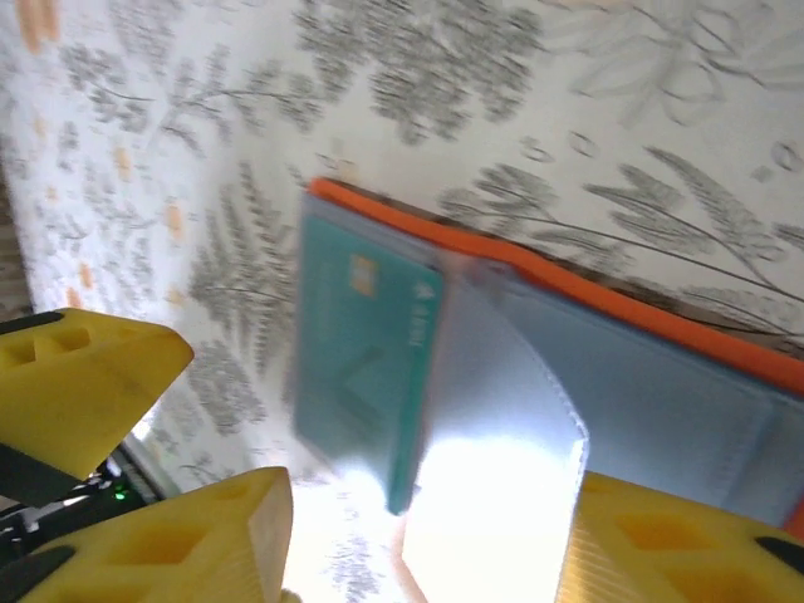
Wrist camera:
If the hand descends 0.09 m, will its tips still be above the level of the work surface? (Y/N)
N
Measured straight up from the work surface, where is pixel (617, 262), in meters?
0.000
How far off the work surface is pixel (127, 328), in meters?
0.055
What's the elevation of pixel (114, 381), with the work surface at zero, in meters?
0.062
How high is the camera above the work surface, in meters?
0.104
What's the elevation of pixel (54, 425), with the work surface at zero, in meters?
0.078
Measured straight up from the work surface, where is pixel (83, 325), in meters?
0.064
